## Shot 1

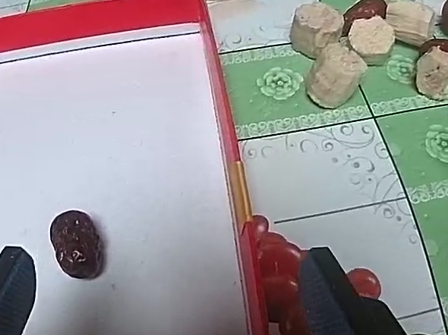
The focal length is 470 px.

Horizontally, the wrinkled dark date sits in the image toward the left.
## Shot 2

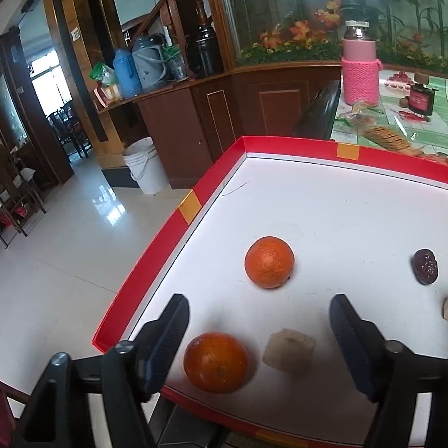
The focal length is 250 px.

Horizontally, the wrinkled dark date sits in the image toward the right.
